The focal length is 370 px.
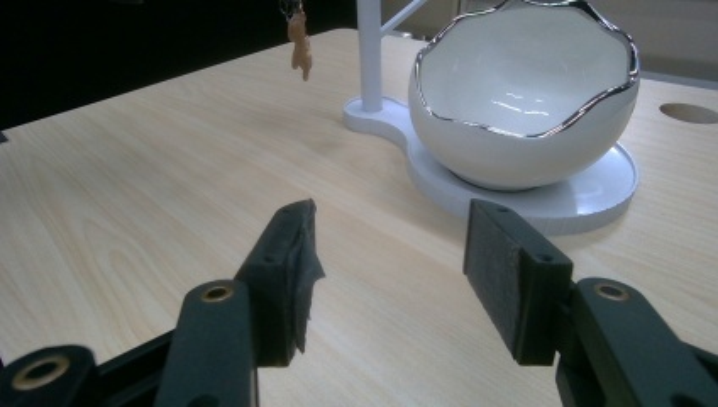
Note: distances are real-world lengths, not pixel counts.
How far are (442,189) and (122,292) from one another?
0.21 metres

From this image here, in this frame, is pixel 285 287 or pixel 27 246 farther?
pixel 27 246

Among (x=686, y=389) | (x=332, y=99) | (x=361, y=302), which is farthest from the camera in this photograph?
(x=332, y=99)

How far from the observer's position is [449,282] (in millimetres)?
208

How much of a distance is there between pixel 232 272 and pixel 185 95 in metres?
0.32

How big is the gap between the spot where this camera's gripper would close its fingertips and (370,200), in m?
0.16

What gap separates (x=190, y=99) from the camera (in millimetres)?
436

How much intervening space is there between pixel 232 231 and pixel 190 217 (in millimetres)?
39

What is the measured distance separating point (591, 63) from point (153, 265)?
0.31m

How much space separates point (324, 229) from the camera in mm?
247

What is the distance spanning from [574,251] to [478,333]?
0.09 meters

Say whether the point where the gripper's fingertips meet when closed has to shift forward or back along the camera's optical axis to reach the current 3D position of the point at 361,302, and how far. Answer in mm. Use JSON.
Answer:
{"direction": "forward", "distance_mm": 86}

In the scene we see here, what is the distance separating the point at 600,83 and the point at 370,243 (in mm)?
178

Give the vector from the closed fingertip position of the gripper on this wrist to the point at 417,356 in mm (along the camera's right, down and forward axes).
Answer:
(19, 66, 61)

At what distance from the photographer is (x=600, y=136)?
19.8cm

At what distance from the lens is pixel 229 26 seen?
62.2cm

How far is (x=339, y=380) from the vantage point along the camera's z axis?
0.17 meters

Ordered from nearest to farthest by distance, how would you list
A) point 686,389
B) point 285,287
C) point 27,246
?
1. point 686,389
2. point 285,287
3. point 27,246

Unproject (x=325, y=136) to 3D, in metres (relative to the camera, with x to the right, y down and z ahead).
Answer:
(-0.031, -0.063, 0.350)

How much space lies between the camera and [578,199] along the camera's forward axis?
240 millimetres

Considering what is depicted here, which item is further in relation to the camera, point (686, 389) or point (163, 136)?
point (163, 136)

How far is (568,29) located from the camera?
0.772 ft

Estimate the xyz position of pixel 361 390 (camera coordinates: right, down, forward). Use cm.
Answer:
(0.1, 8.3, 16.1)

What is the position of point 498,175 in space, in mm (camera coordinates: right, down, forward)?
(84, -16, 219)

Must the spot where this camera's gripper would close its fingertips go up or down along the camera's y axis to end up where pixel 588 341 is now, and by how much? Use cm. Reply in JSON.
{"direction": "down", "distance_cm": 1.6}

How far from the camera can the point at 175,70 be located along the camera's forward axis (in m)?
0.58

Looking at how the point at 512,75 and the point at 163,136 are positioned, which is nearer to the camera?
the point at 512,75
